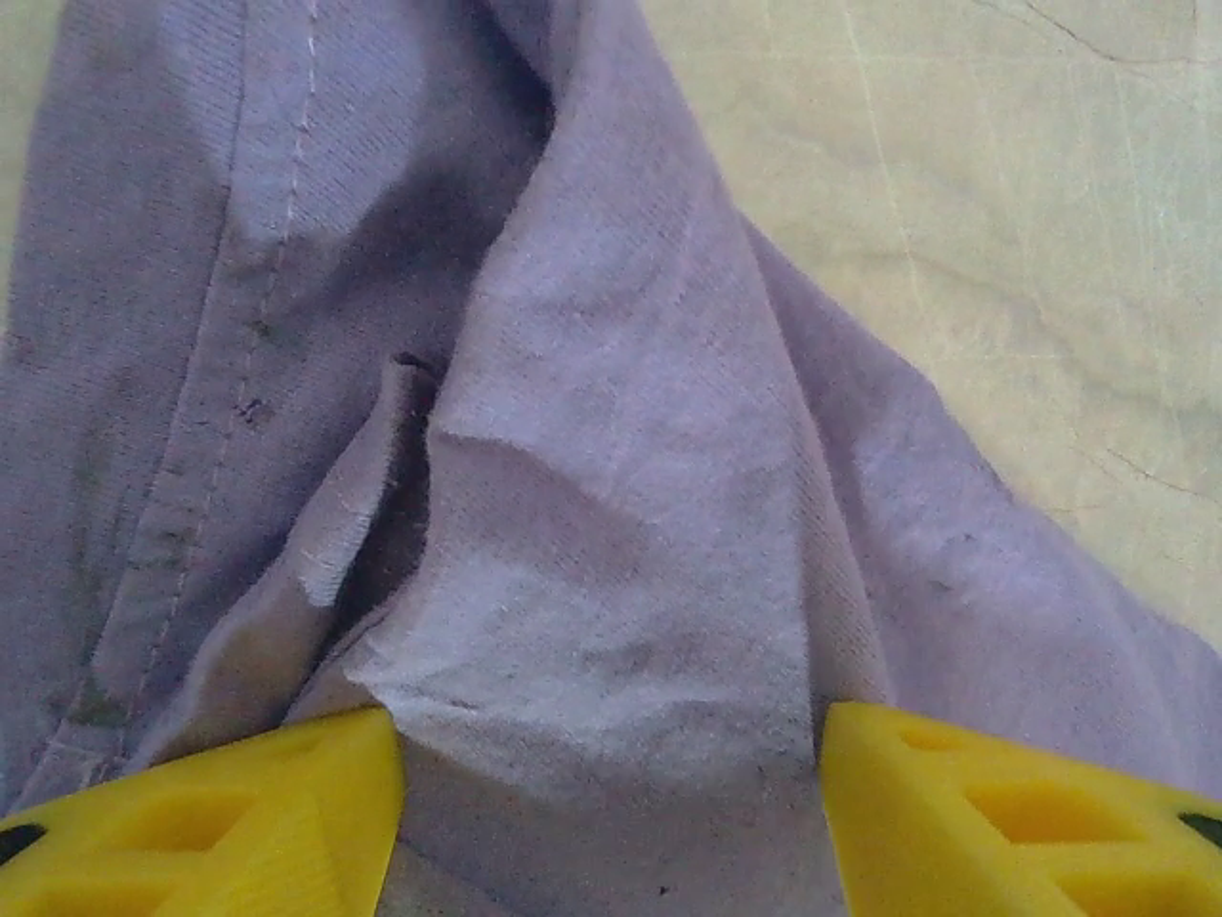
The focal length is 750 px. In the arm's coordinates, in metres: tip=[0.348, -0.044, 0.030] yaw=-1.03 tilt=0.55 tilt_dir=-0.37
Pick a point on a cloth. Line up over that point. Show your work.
Cloth: at (302, 505)
Spot straight below the gripper: (606, 745)
Offset right in the picture ≈ -0.033 m
Offset up in the picture ≈ 0.031 m
Picture right, in the arm's axes = (cos(yaw), sin(yaw)) = (cos(-1.03), sin(-1.03)) = (0.515, -0.857)
Picture up, in the arm's axes = (-sin(yaw), cos(yaw)) = (0.857, 0.515)
Move = offset right · picture right + offset up · picture up = -0.033 · (0.515, -0.857) + 0.031 · (0.857, 0.515) = (0.010, 0.044) m
New position = tip + move = (0.348, -0.044) + (0.010, 0.044) = (0.358, 0.000) m
Distance to move = √(0.010² + 0.044²) = 0.045 m
Lined up already (within 0.02 m)? 0.045 ≥ 0.02, so no
